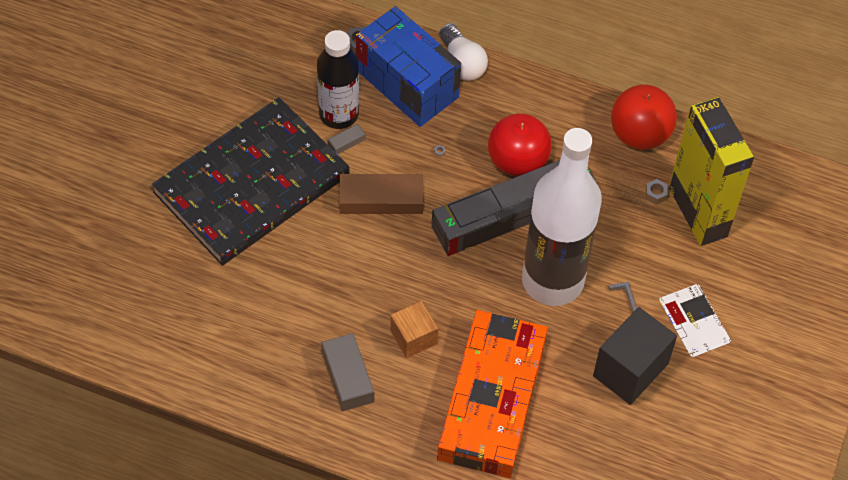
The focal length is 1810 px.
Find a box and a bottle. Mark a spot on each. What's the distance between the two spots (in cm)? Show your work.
Box: at (492, 394), depth: about 206.9 cm
Bottle: at (562, 225), depth: about 201.3 cm
Gap in the image plane: about 20.7 cm
Depth gap = 206.9 - 201.3 = 5.6 cm
Total distance = sqrt(gap in the image plane^2 + depth gap^2) = sqrt(20.7^2 + 5.6^2) = 21.4 cm
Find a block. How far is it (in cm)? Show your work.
Location: (414, 329)
Edges: (404, 309), (423, 350)
Size in pixels = sqrt((423 - 404)^2 + (350 - 309)^2) = 45 px
Real size: about 5.3 cm
Depth = focal length * real size / size in pixels = 1810 * 5.3 / 45 = 213.2 cm
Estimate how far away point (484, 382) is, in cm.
207.6
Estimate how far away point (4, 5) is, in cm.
237.9
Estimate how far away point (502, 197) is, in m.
2.200
